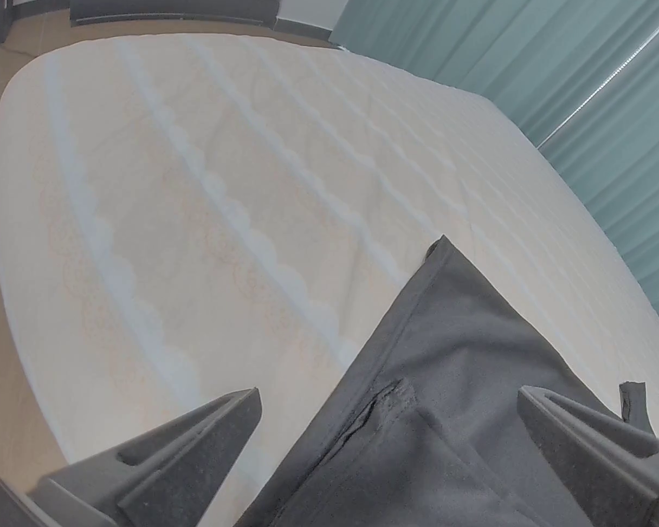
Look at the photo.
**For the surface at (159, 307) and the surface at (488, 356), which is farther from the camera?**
The surface at (488, 356)

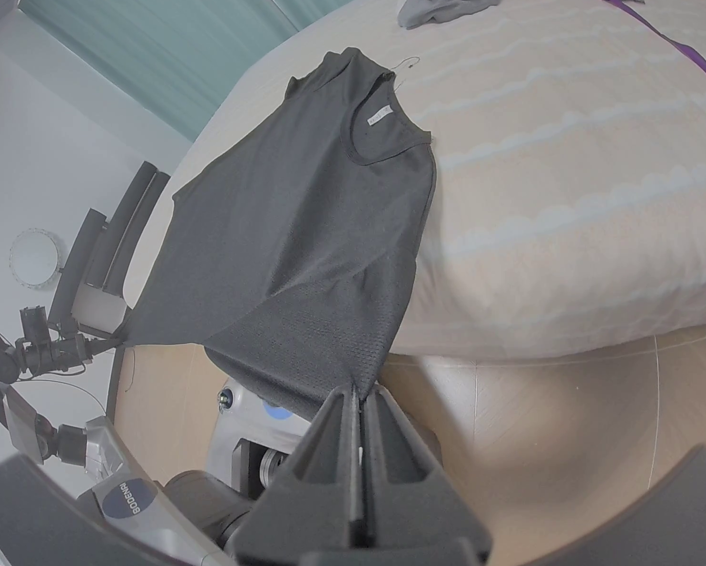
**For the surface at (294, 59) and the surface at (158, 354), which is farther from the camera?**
The surface at (158, 354)

